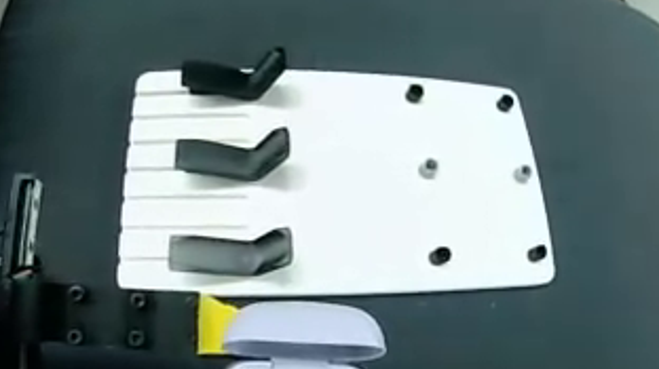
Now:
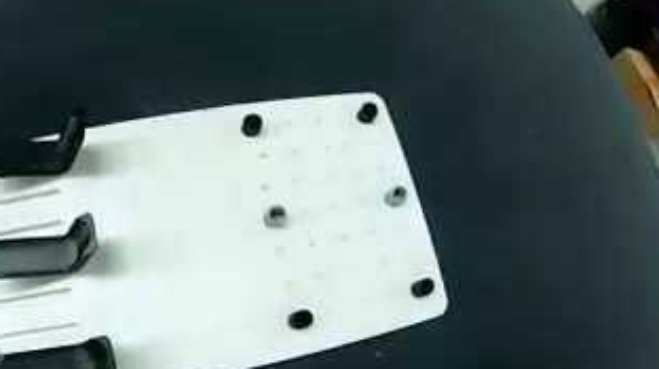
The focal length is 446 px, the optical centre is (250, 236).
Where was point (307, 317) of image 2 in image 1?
[446, 254]
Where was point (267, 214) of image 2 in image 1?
[422, 165]
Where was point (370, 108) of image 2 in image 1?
[508, 100]
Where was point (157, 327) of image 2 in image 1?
[322, 237]
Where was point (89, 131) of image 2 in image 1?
[284, 69]
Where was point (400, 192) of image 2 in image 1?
[526, 171]
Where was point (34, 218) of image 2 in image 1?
[221, 133]
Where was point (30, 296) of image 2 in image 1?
[206, 196]
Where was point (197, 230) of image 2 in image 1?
[363, 167]
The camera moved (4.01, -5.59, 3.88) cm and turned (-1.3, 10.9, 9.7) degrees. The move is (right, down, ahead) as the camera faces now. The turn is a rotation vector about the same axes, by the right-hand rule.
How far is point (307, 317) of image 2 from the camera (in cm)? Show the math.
Match in image 1: (446, 254)
Lens distortion: too large to triangulate
Depth: about 24.1 cm
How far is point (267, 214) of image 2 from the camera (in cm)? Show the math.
Match in image 1: (422, 165)
Lens distortion: too large to triangulate
Depth: about 24.9 cm
